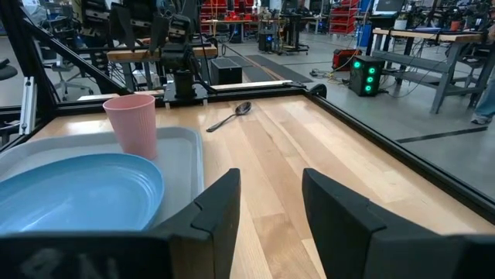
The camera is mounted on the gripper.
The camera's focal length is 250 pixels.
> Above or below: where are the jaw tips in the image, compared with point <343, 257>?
above
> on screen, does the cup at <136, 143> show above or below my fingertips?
above
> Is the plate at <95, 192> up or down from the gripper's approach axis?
down
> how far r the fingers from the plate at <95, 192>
14 in
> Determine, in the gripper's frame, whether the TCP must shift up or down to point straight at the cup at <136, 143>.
down
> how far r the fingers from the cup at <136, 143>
15 in
